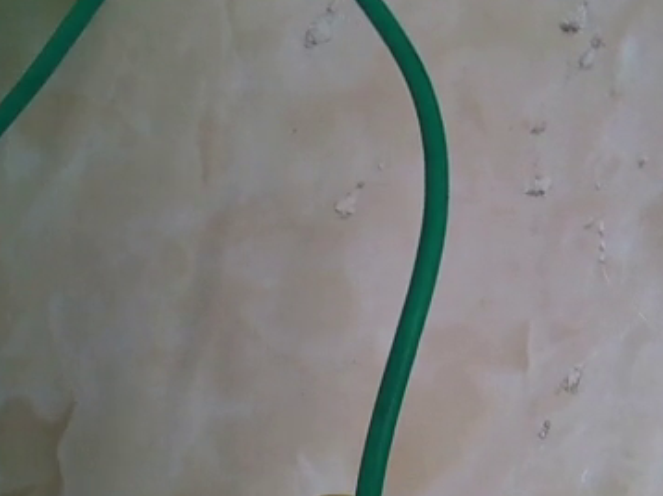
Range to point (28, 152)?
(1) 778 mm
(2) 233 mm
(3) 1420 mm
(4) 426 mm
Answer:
(2)
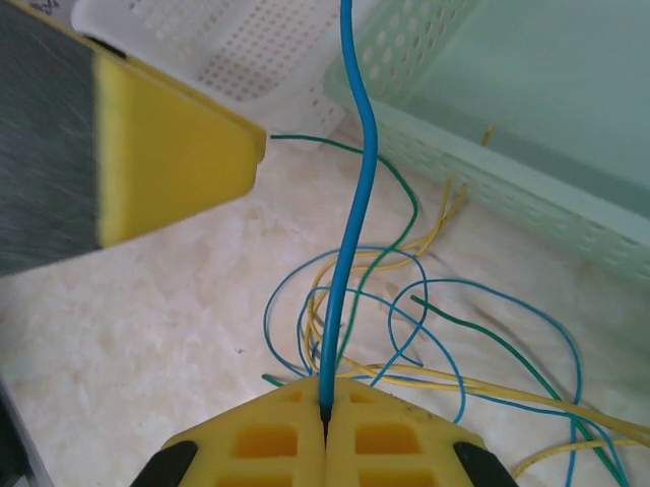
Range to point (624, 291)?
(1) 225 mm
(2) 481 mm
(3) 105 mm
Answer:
(1)
